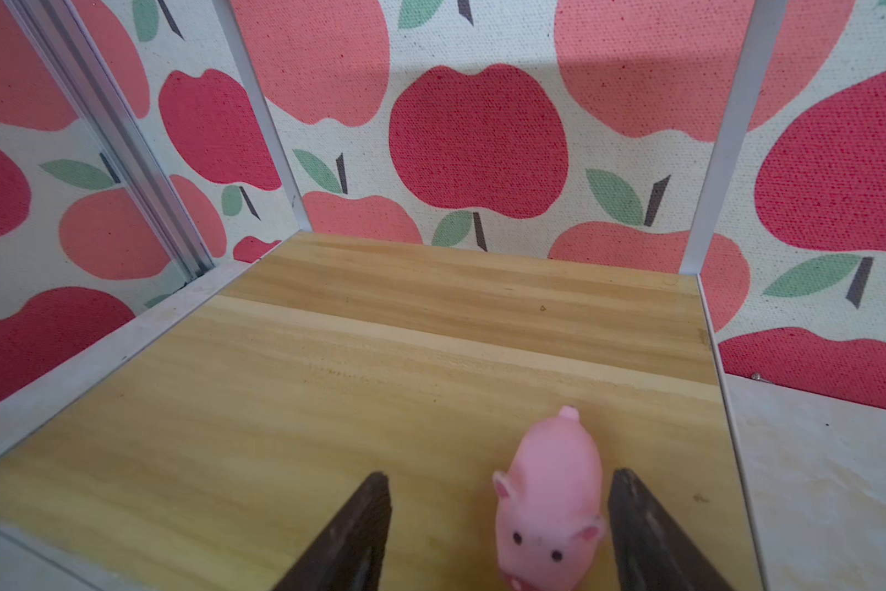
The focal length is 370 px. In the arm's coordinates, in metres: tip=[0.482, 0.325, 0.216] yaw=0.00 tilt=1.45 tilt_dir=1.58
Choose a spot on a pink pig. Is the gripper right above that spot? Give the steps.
Pink pig: at (550, 508)
Going straight down, the gripper lands at: (501, 522)
Error right in the image ≈ 0.013 m
Error up in the image ≈ 0.001 m
Image right, in the arm's axes = (cos(yaw), sin(yaw)) = (cos(0.00), sin(0.00)) = (1.000, 0.000)
Image up, in the arm's axes = (-sin(yaw), cos(yaw)) = (0.000, 1.000)
Move = error right · image right + error up · image up = 0.013 · (1.000, 0.000) + 0.001 · (0.000, 1.000) = (0.013, 0.001) m
Target = tip + move = (0.482, 0.325) + (0.013, 0.001) = (0.495, 0.326) m
Distance to move = √(0.013² + 0.001²) = 0.013 m
Lined up (within 0.02 m)? 0.013 < 0.02, so yes
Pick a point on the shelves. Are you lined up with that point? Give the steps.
Shelves: at (366, 392)
Going straight down, the gripper lands at: (501, 522)
Error right in the image ≈ -0.063 m
Error up in the image ≈ 0.064 m
Image right, in the arm's axes = (cos(yaw), sin(yaw)) = (cos(0.00), sin(0.00)) = (1.000, 0.000)
Image up, in the arm's axes = (-sin(yaw), cos(yaw)) = (0.000, 1.000)
Move = error right · image right + error up · image up = -0.063 · (1.000, 0.000) + 0.064 · (0.000, 1.000) = (-0.063, 0.064) m
Target = tip + move = (0.482, 0.325) + (-0.063, 0.064) = (0.419, 0.389) m
Distance to move = √((-0.063)² + 0.064²) = 0.090 m
Lined up (within 0.02 m)? 0.090 ≥ 0.02, so no
